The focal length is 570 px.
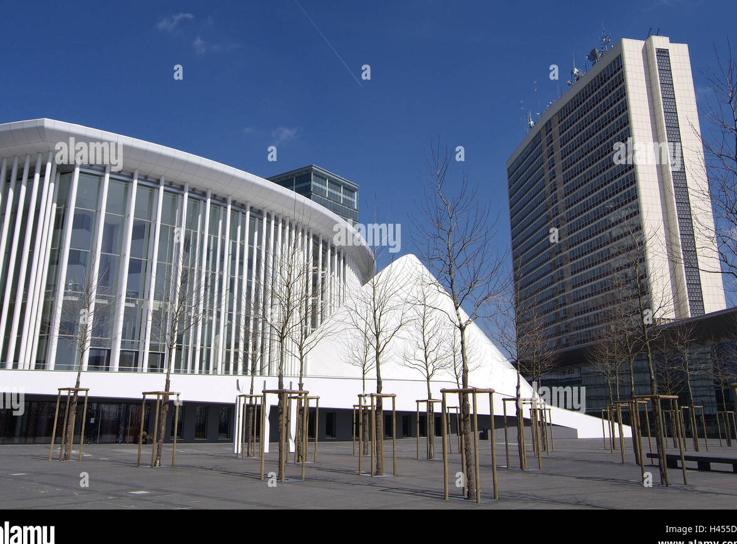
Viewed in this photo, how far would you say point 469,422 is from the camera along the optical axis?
1082cm

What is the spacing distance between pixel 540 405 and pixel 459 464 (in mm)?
15338

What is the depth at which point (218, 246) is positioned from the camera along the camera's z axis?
133ft

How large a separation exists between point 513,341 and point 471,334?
65.3 ft

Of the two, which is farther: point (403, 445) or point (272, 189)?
point (272, 189)

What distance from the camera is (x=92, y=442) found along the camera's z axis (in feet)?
97.7

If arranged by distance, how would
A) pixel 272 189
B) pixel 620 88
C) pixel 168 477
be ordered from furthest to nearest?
1. pixel 620 88
2. pixel 272 189
3. pixel 168 477

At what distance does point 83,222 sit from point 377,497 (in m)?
31.0

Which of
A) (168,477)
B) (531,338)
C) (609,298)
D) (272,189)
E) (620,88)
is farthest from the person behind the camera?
(620,88)

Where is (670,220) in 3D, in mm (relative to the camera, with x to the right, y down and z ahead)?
(38211, -6449, 72282)

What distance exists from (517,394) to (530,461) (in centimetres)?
252

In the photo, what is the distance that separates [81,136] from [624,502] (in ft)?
116

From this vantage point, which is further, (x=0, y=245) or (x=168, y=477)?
(x=0, y=245)

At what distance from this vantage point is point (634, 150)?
72.9m

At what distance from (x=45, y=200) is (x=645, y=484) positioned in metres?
34.2

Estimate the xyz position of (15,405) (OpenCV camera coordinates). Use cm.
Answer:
(-1736, 654, 2815)

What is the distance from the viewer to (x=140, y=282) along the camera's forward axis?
3600 centimetres

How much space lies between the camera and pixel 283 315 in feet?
59.8

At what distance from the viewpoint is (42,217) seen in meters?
33.8

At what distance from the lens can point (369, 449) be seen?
2689cm

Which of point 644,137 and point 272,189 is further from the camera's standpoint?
point 644,137

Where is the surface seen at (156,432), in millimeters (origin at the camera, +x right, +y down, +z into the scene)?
(-6409, 4844, 17357)

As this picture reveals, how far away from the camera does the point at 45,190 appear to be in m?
34.0
